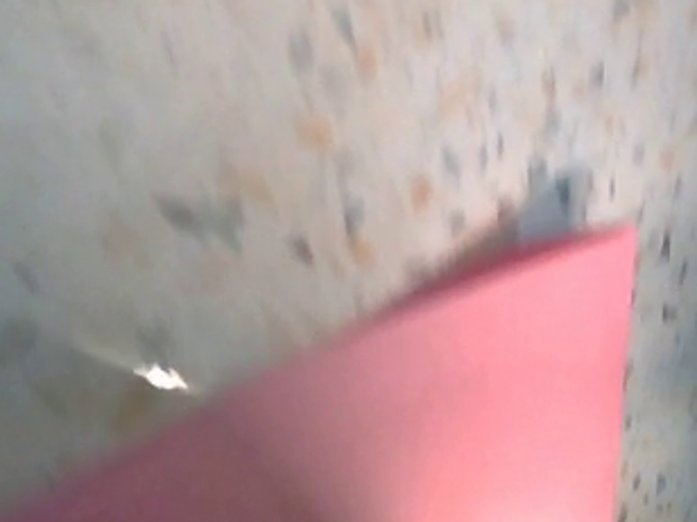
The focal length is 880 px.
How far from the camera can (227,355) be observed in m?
0.067

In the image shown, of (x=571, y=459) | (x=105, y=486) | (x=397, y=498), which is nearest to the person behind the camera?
(x=105, y=486)

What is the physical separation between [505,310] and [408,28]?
1.20 inches

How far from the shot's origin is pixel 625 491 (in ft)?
0.384

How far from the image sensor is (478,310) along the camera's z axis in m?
0.085

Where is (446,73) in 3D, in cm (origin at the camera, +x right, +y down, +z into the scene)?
(0.8, -1.5, 7.5)

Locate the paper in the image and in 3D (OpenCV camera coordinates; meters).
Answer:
[444,439], at (0.010, 0.018, 0.087)

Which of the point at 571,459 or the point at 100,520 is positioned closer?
the point at 100,520

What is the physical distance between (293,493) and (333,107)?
0.106 ft

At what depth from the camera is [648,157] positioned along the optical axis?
0.326 ft

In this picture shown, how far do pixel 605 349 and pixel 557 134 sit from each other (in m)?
0.029

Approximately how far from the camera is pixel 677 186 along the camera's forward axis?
0.345ft

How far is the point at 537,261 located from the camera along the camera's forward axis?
0.295 feet

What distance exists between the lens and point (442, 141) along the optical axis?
77mm

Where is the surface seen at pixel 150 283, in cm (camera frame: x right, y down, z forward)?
(-1.4, 0.2, 6.1)

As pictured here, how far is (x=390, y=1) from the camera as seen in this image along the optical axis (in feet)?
0.228

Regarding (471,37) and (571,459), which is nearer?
(471,37)

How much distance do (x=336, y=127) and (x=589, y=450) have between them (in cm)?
5.9
